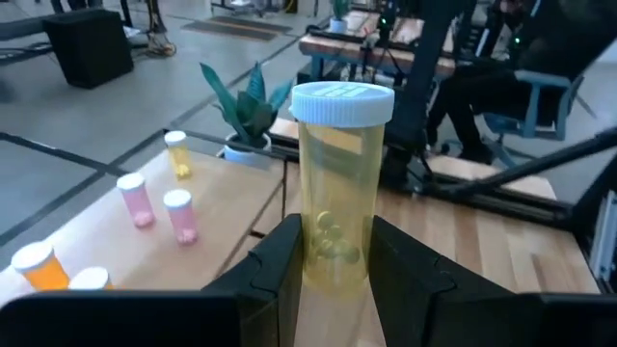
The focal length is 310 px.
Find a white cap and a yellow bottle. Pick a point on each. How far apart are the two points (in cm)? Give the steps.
White cap: pixel (331, 104), depth ≈ 7.8 cm
Yellow bottle: pixel (174, 136), depth ≈ 41.4 cm
Offset in the image plane ≈ 18.9 cm
Depth offset = 41.4 − 7.8 = 33.6 cm
Total distance = √(offset in the image plane² + depth offset²) = √(18.9² + 33.6²) = 38.6 cm
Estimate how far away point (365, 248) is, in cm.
9.8
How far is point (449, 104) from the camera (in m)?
2.02
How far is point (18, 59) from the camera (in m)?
2.69
